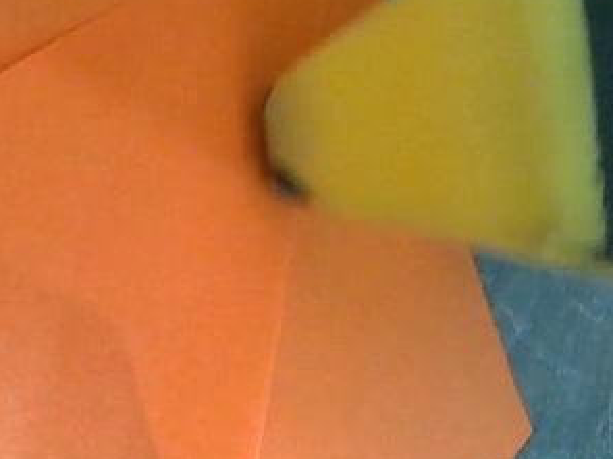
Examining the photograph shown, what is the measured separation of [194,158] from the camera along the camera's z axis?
0.096 meters

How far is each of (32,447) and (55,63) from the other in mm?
40

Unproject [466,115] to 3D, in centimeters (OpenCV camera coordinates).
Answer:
(1.6, -1.1, 8.6)

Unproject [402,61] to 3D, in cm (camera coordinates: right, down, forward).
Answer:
(1.0, -1.7, 8.9)

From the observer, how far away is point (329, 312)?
0.369ft

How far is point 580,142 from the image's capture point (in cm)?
8.1

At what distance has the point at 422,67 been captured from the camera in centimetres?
8.8

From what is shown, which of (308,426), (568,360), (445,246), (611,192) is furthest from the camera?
(568,360)

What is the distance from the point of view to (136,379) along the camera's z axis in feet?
0.290

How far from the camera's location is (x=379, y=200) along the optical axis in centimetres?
9.2

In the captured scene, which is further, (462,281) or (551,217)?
(462,281)

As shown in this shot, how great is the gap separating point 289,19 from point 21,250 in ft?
0.163

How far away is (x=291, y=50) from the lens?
11.0 centimetres

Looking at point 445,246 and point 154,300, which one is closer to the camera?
point 154,300

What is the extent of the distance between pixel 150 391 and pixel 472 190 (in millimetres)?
41

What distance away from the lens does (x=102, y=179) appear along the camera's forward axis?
0.285 feet

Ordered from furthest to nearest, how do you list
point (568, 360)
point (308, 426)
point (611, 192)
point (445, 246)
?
1. point (568, 360)
2. point (445, 246)
3. point (308, 426)
4. point (611, 192)

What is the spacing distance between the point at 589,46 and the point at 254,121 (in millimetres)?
40

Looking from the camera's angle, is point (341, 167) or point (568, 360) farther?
point (568, 360)

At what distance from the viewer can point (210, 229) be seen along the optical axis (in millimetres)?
97

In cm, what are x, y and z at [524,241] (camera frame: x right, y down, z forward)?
(2.1, 0.1, 8.3)
